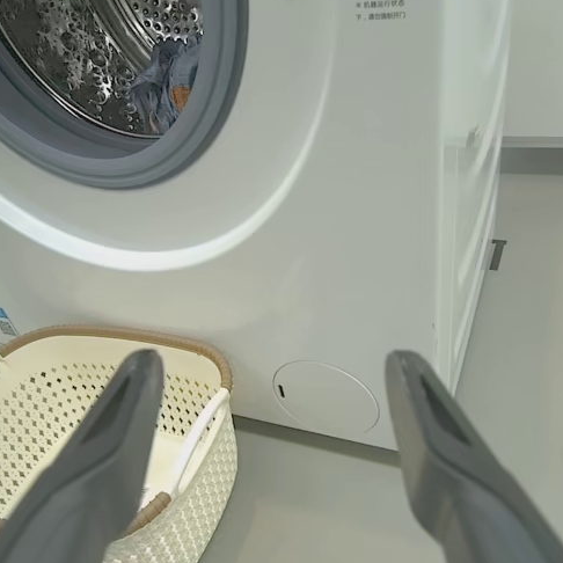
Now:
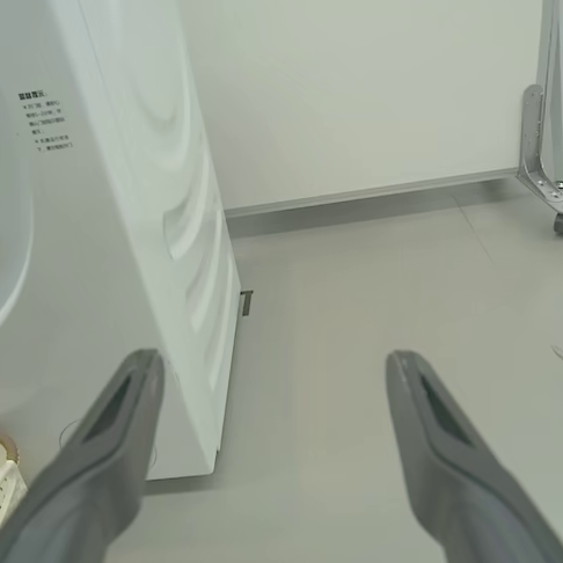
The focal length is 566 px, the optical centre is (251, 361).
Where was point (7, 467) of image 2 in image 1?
[222, 395]
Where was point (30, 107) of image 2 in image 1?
out of view
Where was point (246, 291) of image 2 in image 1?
[498, 240]
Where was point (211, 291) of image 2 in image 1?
[476, 236]
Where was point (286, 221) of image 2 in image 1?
[560, 163]
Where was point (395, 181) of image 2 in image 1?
out of view
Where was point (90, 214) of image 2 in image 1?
[397, 116]
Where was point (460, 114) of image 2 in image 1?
out of view
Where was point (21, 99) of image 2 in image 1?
out of view
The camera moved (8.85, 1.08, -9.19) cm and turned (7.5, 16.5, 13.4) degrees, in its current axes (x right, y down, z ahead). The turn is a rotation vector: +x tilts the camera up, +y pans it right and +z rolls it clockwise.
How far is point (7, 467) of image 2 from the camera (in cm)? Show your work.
In image 1: (222, 395)
Lens distortion: small
Corrected for the turn = (222, 395) rotated by (-7.5, -16.5, -13.4) degrees = (69, 501)
Shift in x = 69 - 7 = 62 px
Pixels from centre = 69 - 251 = -182 px
Depth = (focal length · move right - pixels from centre · move ahead) / shift = (566 · 8.85 - (-182) · (-9.19)) / 62 = (5009.1 - 1672.58) / 62 = 3336.52 / 62 = 53.8 cm
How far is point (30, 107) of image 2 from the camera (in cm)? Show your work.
In image 1: out of view, so can't triangulate
Depth ≈ 43.0 cm
